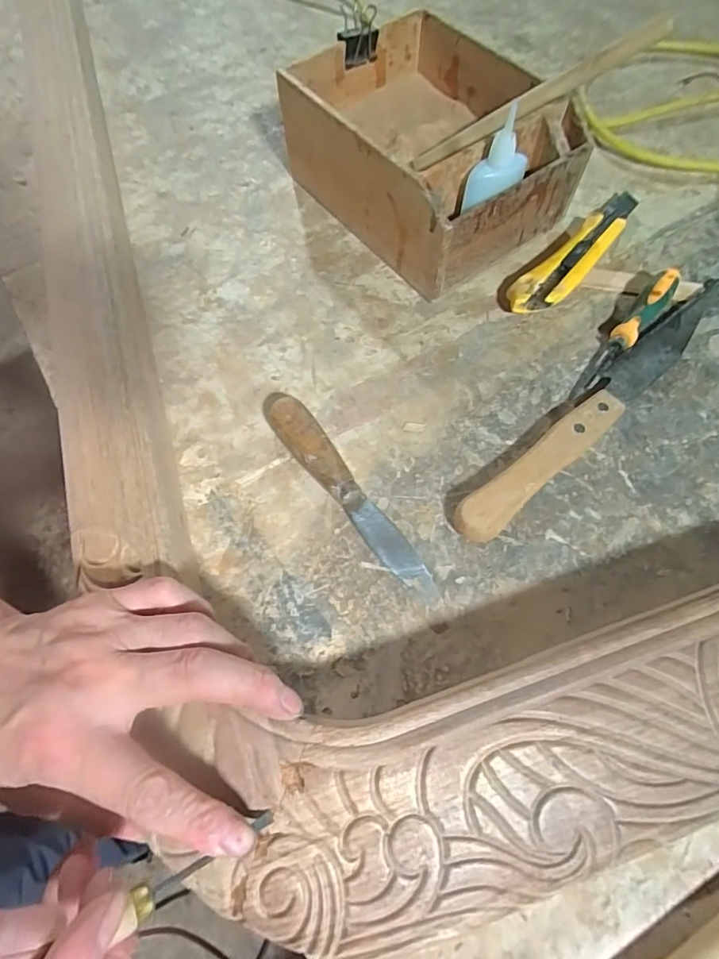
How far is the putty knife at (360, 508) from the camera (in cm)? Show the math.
Edge pixels: (271, 393), (424, 594)
Real size across the line of sight ≈ 16.0 cm
Size in the image = sqrt((424 - 271)^2 + (594 - 393)^2) = 253 px
Focal length ≈ 480 px
Distance from the camera = focal length * real size / size in the image = 480 * 16.0 / 253 = 30.4 cm
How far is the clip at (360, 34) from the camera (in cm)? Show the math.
Edge pixels: (356, 0), (356, 66)
Real size across the line of sight ≈ 5.3 cm
Size in the image = 66 - 0 = 66 px
Distance from the camera = focal length * real size / size in the image = 480 * 5.3 / 66 = 38.5 cm
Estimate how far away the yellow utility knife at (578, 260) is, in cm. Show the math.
Edge pixels: (510, 312), (637, 202)
Real size across the line of sight ≈ 13.7 cm
Size in the image = sqrt((637 - 510)^2 + (312 - 202)^2) = 168 px
Distance from the camera = focal length * real size / size in the image = 480 * 13.7 / 168 = 39.1 cm
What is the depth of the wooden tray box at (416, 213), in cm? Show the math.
Edge pixels: (331, 47), (541, 235)
Real size across the line of sight ≈ 22.9 cm
Size in the image = sqrt((541 - 331)^2 + (235 - 47)^2) = 282 px
Distance from the camera = focal length * real size / size in the image = 480 * 22.9 / 282 = 39.0 cm
